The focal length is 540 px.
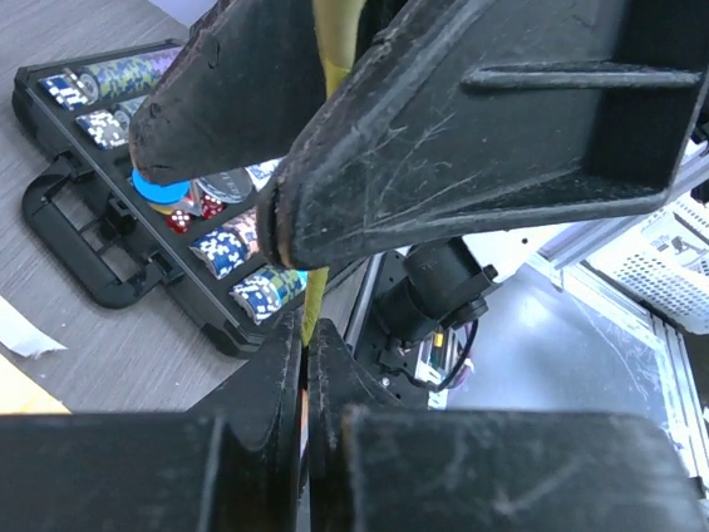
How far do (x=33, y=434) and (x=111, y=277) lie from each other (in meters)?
0.444

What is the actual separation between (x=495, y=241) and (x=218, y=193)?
25.6cm

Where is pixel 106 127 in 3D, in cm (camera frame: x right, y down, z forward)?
(-22.1, -12.3, 46.3)

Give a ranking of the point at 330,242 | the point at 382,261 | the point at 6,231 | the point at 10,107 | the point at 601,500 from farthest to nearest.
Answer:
the point at 382,261, the point at 10,107, the point at 6,231, the point at 330,242, the point at 601,500

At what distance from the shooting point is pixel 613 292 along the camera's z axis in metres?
0.956

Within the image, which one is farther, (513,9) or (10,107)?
(10,107)

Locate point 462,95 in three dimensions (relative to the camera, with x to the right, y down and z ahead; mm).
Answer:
(16, -25, 82)

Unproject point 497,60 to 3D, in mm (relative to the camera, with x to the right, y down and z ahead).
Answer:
(22, -31, 84)

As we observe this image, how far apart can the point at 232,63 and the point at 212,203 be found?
1.324 feet

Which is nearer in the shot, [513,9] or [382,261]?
[513,9]

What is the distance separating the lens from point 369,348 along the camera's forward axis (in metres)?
0.573

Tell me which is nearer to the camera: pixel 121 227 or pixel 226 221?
pixel 121 227

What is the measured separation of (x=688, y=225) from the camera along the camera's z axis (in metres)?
1.080

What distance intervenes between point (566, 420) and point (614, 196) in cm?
8.4

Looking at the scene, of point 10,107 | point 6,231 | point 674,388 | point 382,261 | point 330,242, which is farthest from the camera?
point 674,388

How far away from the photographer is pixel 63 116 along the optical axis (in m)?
0.457

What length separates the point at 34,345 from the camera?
1.283 ft

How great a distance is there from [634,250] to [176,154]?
37.40 inches

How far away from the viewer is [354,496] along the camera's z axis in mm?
33

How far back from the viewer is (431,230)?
0.290 ft

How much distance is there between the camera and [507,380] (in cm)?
67.8

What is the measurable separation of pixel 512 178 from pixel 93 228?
0.443 metres

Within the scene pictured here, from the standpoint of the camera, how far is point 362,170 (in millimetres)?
75
